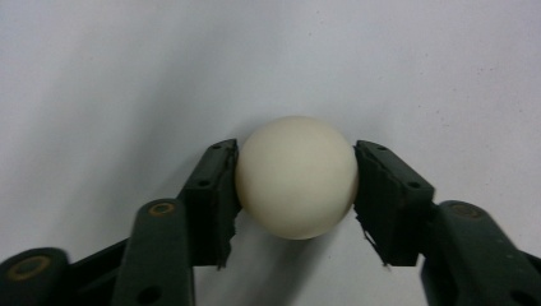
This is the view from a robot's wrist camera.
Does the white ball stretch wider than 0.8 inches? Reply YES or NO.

YES.

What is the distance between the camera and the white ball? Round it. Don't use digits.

Three inches.

